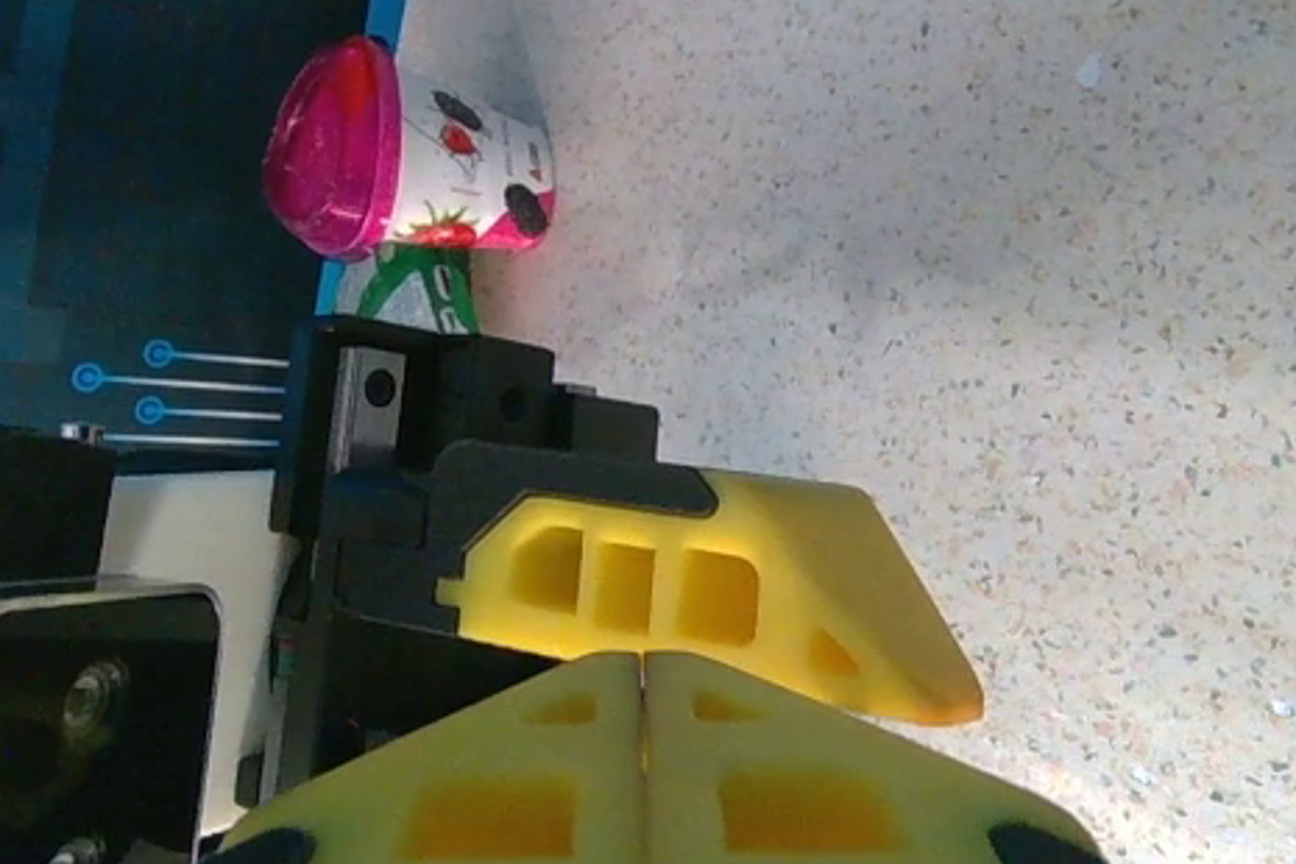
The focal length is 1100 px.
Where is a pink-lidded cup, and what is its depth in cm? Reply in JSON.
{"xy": [383, 154], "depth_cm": 44.4}
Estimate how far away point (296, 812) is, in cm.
6.6
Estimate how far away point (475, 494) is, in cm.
14.6
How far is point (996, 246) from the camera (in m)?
0.33
